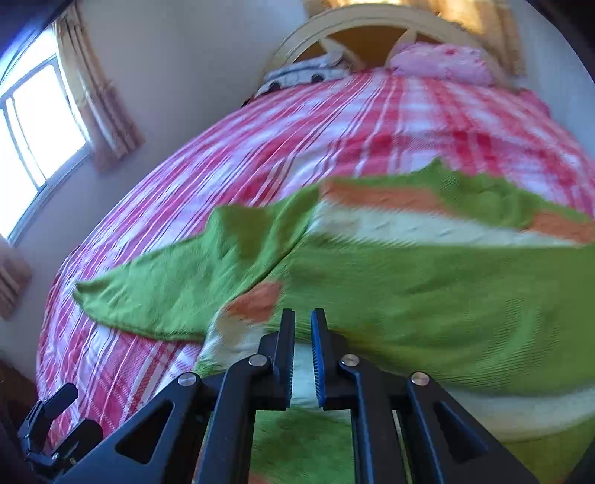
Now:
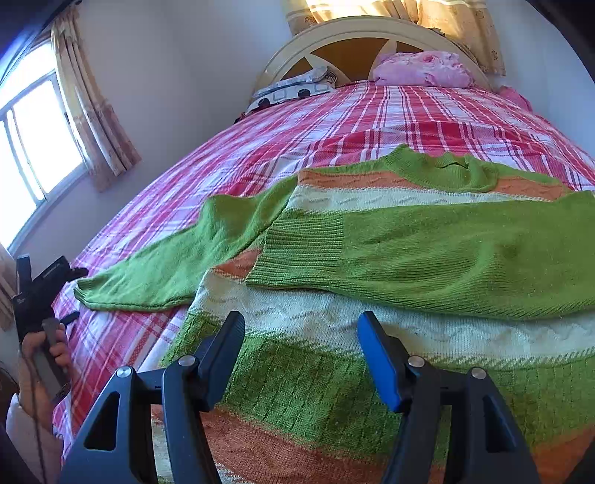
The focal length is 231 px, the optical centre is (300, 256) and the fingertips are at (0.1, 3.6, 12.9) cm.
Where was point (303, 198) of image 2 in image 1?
[328, 219]
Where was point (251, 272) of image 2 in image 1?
[274, 317]
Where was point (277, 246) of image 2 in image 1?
[303, 285]
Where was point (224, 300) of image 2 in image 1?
[239, 350]
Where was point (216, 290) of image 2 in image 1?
[230, 337]
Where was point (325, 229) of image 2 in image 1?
[357, 267]
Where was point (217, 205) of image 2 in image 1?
[228, 217]
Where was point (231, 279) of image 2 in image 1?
[247, 322]
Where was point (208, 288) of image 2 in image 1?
[221, 334]
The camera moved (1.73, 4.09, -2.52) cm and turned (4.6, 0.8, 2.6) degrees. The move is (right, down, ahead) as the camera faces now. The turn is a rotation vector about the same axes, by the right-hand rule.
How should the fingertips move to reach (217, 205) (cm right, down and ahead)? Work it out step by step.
In image 1: (228, 217)
Lens distortion: small
Corrected for the turn = (228, 217) rotated by (-4.6, -0.8, -2.6) degrees = (224, 239)
Disparity in y = 239 - 205 = 34 px
Pixels from centre = 239 - 256 = -17 px
Depth = (focal length * move down - pixels from centre * move ahead) / disparity = (231 * 4.09 - (-17) * (-2.52)) / 34 = (944.79 - 42.84) / 34 = 901.95 / 34 = 26.5 cm
Right of the camera ≈ -10.1 cm
Down from the camera ≈ -6.3 cm
Offset = (right, down, depth) - fingertips = (-10.1, -6.3, 26.5) - (0.1, 3.6, 12.9) = (-10.2, -9.9, 13.6) cm
Between the fingers? no
